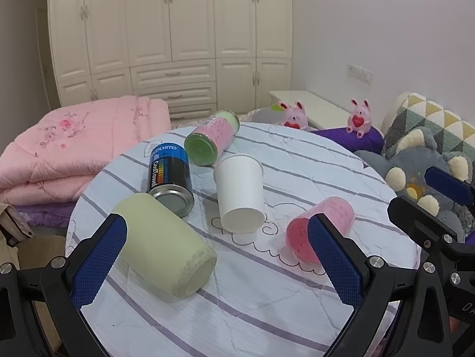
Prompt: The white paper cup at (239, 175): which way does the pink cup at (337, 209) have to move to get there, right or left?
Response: left

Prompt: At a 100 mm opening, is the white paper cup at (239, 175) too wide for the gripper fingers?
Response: No

